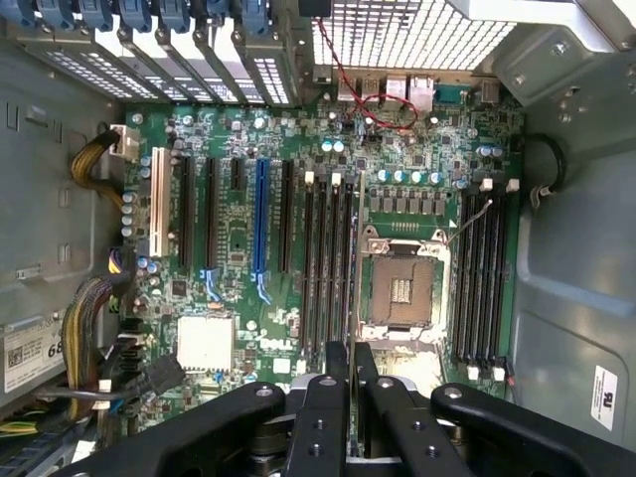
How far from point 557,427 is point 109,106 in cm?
34.4

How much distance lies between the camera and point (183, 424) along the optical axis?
0.285 feet

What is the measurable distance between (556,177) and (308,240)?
0.602ft

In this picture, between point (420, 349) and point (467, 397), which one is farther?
point (420, 349)

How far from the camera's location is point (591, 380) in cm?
22.0

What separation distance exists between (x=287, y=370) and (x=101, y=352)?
0.505 ft

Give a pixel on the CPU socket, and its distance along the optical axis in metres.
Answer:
[401, 288], 0.317 metres

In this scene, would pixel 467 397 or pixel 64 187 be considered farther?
pixel 64 187

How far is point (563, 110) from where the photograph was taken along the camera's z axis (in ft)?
0.83

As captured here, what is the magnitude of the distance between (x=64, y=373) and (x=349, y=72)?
29.6cm

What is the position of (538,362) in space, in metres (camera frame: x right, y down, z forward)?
(0.158, 0.086, 0.278)

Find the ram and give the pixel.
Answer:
[355,288]

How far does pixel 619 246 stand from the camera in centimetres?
20.3

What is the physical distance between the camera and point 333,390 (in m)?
0.11

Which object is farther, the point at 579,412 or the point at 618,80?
the point at 579,412

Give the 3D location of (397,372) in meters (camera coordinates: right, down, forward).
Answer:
(0.066, 0.107, 0.322)

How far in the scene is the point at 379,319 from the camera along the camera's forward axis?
31.8 cm

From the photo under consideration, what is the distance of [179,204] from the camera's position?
32.0 centimetres

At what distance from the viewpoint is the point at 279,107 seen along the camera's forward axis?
31.4 cm
